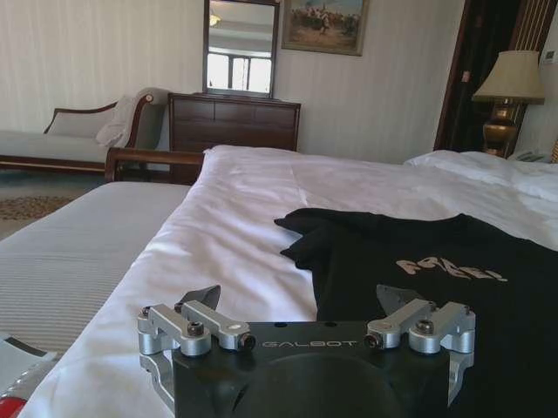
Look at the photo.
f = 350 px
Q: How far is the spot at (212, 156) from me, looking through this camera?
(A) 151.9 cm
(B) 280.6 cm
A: A
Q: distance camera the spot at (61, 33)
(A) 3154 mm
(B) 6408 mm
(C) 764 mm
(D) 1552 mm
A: A
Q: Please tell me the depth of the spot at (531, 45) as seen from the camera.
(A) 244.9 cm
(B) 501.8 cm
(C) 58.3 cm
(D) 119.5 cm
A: A
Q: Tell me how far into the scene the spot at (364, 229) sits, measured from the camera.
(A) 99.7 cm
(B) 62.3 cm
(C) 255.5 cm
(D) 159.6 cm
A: B
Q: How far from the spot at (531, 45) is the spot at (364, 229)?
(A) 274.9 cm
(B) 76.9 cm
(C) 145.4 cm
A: A
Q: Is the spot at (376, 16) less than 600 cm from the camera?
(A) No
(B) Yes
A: B
